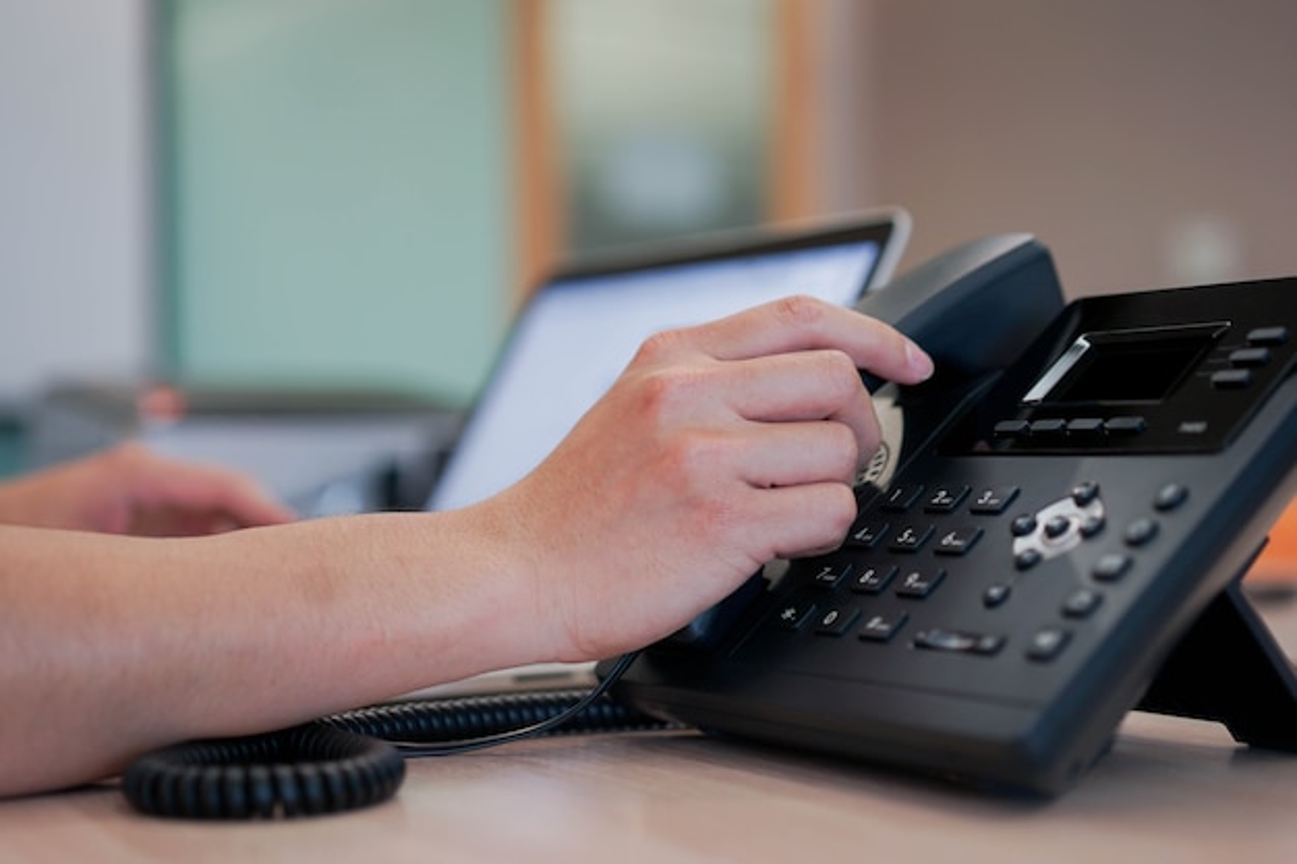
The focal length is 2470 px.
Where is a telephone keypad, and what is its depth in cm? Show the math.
Position in the image: (970, 579)
Edge pixels: (775, 616), (1182, 508)
Span in the image = sqrt((1182 - 775)^2 + (616 - 508)^2) = 421 px
Real span ≈ 12.4 cm
Depth = focal length * real span / span in the image = 2470 * 12.4 / 421 = 72.8 cm
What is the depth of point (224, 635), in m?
0.729
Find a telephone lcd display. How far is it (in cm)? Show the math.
Position in the image: (1128, 365)
Edge pixels: (1034, 388), (1223, 328)
Span in the image = sqrt((1223 - 1034)^2 + (388 - 328)^2) = 198 px
Real span ≈ 6.2 cm
Depth = focal length * real span / span in the image = 2470 * 6.2 / 198 = 77.3 cm
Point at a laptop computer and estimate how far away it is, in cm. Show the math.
Position in the image: (610, 336)
Edge pixels: (419, 693), (896, 208)
Span in the image = sqrt((896 - 419)^2 + (693 - 208)^2) = 680 px
Real span ≈ 35.7 cm
Depth = focal length * real span / span in the image = 2470 * 35.7 / 680 = 129.7 cm
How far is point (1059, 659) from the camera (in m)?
0.669
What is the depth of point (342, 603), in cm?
74.4
